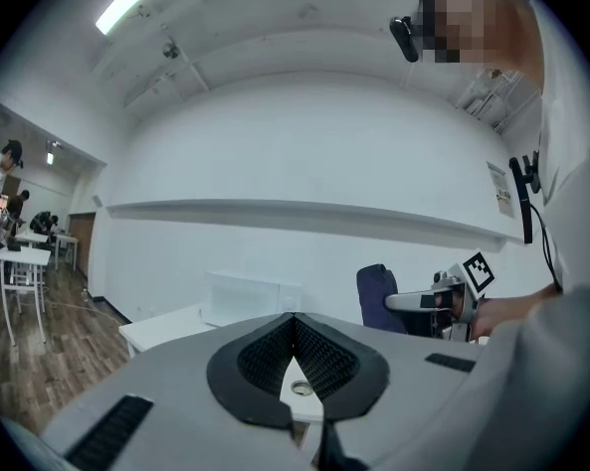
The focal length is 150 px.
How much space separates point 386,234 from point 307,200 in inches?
23.89

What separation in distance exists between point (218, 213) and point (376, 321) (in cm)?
126.9

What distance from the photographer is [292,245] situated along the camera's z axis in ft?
3.407

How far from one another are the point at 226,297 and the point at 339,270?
2.333ft

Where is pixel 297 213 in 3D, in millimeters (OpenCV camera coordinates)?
(22, -162, 1073)

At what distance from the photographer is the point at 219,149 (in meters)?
1.087

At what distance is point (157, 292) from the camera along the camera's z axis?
1.129 m

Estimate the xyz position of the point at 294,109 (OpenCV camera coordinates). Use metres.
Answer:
(-0.005, -1.080, 1.072)

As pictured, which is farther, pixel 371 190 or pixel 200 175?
pixel 200 175

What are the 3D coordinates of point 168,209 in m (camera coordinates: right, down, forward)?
(-1.289, -0.278, 1.254)

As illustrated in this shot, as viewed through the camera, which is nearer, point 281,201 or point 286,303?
point 286,303

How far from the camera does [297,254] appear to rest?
102.3 centimetres

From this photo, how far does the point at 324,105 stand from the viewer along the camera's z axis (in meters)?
1.048

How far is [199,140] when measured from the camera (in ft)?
3.768

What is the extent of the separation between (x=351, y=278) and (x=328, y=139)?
1000 mm

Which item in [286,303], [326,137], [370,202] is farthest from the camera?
[326,137]

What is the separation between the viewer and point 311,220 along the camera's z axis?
3.455ft

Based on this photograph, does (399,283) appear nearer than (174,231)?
Yes

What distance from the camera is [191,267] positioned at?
1.113 metres

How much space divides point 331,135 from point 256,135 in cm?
59.1

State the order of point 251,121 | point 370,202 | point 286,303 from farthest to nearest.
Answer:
point 251,121, point 370,202, point 286,303

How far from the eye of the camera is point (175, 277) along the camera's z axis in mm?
1121

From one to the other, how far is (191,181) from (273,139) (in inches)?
29.50
